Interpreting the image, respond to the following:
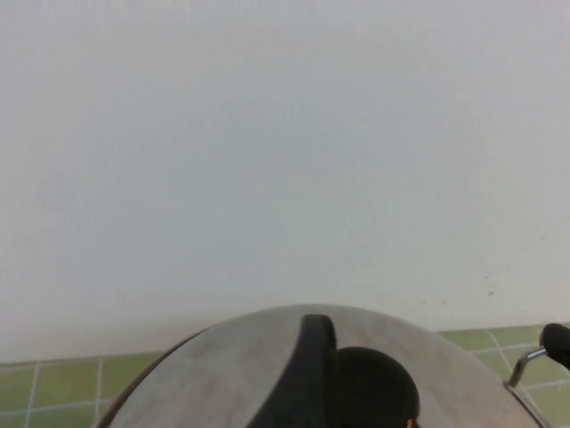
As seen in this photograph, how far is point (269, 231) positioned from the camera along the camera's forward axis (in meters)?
0.413

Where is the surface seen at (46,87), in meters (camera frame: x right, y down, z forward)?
(-0.141, -0.080, 0.325)

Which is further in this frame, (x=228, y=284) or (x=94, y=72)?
(x=228, y=284)

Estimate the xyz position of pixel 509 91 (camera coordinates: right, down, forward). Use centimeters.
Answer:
(15.9, -9.1, 37.8)

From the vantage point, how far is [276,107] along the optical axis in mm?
355

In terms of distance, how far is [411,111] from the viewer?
0.374 metres

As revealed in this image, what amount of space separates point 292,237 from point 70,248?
0.538 feet

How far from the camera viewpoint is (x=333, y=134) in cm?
37.4

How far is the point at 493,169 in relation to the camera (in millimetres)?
414

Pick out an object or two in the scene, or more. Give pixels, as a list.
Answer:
- black knob (370,392)

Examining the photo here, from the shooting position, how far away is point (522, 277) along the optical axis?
0.488 metres

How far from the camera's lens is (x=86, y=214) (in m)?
0.378

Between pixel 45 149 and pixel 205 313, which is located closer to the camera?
pixel 45 149

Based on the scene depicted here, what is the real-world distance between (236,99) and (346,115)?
76 mm

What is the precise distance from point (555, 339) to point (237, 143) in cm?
22.9

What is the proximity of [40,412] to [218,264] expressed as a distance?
7.10 inches

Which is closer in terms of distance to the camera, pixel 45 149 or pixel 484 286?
pixel 45 149

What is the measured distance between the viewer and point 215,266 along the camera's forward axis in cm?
42.7
